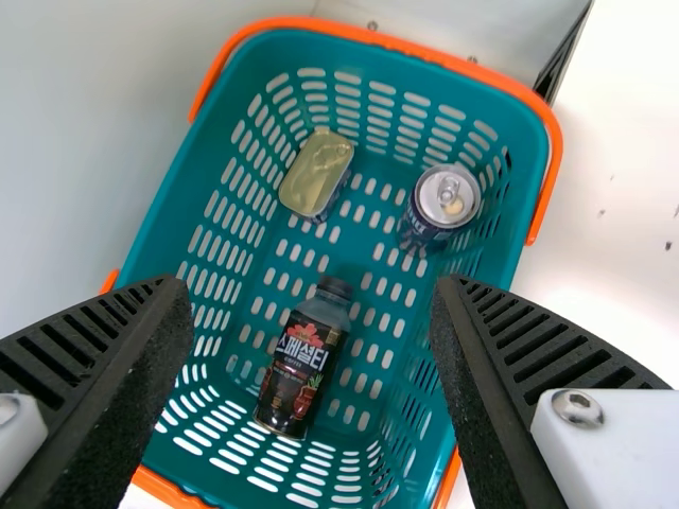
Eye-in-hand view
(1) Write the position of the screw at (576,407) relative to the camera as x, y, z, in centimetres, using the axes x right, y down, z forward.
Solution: (3.7, 2.5, 6.4)
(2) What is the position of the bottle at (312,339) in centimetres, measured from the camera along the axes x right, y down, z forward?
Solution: (-2.6, 9.0, 40.5)
